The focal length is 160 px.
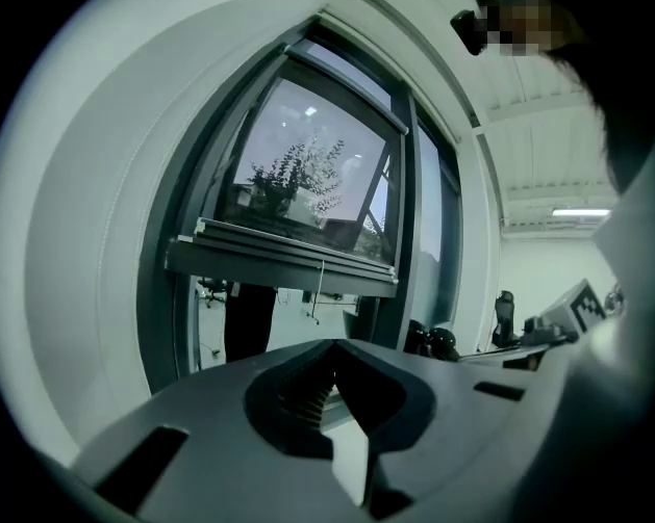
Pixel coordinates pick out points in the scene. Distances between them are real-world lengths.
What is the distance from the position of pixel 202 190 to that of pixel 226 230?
0.105 m

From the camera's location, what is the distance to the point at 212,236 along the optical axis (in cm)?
29.6

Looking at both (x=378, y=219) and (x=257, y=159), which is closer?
(x=257, y=159)

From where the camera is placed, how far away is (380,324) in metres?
0.644

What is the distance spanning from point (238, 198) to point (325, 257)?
270mm

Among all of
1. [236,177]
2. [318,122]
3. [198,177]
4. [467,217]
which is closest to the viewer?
[198,177]

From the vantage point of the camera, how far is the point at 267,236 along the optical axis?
0.361 m

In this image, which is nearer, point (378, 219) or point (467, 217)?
point (378, 219)

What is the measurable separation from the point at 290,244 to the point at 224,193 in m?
0.203

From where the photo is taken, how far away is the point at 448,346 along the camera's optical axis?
76.0 centimetres

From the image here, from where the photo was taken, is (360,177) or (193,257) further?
(360,177)

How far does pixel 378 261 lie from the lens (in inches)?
22.17

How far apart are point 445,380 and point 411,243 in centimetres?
63.7

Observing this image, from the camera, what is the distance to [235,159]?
0.321 metres

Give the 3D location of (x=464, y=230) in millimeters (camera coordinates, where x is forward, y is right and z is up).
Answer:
(1009, 1111, 254)

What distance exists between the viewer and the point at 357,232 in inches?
20.46

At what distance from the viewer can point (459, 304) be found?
962 mm

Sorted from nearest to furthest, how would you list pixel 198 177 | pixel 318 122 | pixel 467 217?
1. pixel 198 177
2. pixel 318 122
3. pixel 467 217

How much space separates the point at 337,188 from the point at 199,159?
0.392m

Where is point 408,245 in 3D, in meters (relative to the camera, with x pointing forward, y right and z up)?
(0.599, 0.334, 0.065)

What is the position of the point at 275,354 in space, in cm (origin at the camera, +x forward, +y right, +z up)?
(7.3, -2.7, -4.8)

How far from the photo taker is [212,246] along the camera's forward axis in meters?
0.295

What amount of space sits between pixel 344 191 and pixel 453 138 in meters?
1.566
